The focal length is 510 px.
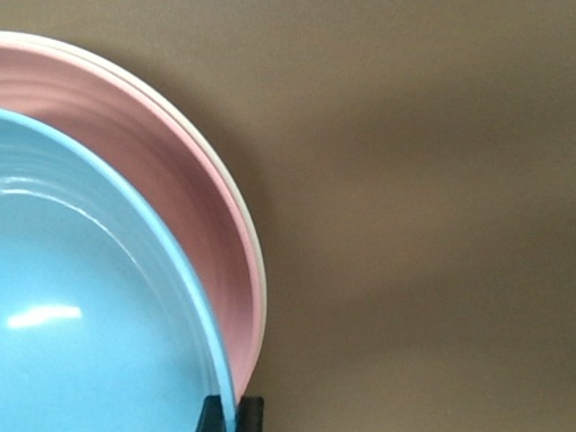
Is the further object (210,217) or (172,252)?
(210,217)

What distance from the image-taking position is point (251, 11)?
194mm

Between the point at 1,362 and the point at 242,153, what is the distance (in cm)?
12.9

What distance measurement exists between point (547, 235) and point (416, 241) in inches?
2.03

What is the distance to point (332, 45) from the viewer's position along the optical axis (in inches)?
7.69

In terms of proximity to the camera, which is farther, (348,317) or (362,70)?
(348,317)

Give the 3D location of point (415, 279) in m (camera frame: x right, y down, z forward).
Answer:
(0.054, 0.027, 0.219)

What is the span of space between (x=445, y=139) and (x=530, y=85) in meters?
0.035

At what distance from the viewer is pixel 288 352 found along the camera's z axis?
235mm

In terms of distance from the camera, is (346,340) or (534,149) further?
(346,340)

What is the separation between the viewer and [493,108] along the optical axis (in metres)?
0.197

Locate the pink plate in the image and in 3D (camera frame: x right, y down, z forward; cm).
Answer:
[135,147], at (-5.9, -2.6, 19.7)

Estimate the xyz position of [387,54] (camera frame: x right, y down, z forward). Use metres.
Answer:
(0.037, -0.060, 0.195)

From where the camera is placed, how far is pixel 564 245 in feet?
0.687

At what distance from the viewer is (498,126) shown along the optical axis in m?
0.198

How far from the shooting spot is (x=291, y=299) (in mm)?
227

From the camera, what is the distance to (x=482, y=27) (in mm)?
189

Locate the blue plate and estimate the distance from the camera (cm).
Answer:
(15, 348), 19.8 cm

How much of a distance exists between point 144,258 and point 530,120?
0.500ft
